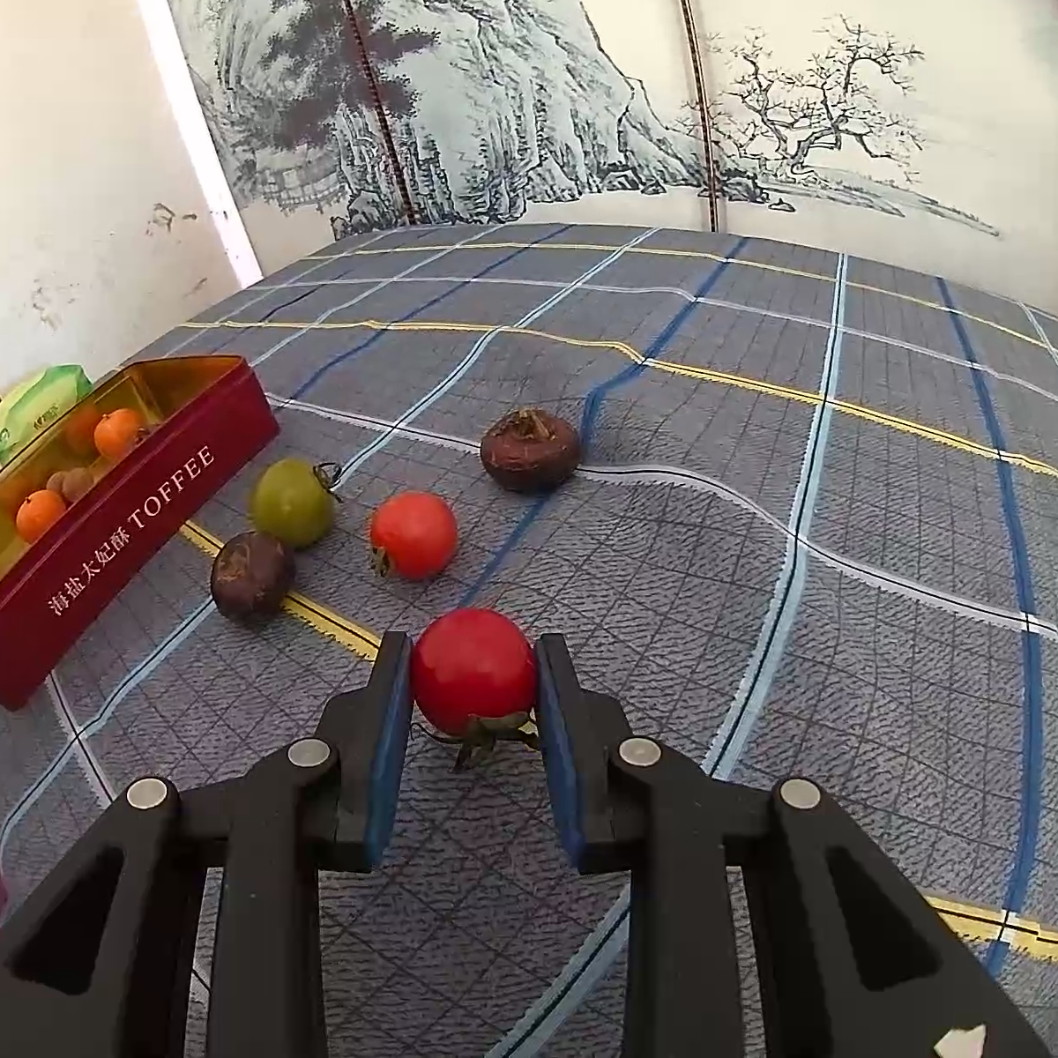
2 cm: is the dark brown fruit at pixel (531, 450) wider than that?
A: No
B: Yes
B

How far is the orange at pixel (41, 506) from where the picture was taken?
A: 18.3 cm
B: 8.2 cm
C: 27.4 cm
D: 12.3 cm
C

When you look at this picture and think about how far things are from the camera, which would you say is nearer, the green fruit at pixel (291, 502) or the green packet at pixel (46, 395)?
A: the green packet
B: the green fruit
B

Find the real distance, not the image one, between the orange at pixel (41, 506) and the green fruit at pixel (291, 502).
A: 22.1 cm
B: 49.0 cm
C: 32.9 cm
A

